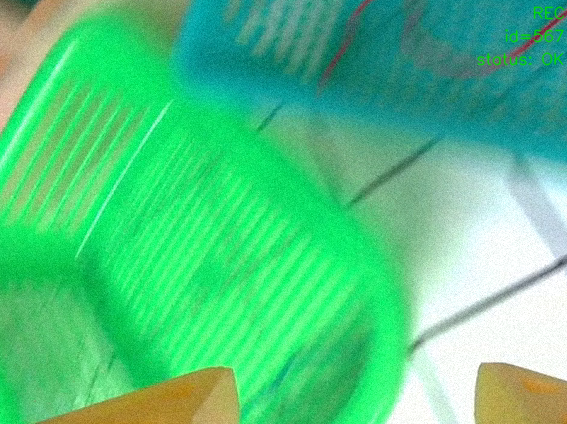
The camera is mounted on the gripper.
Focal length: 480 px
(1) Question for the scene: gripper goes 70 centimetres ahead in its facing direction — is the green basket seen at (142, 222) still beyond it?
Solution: no
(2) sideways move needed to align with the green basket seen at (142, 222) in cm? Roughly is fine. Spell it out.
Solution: left by eighteen centimetres
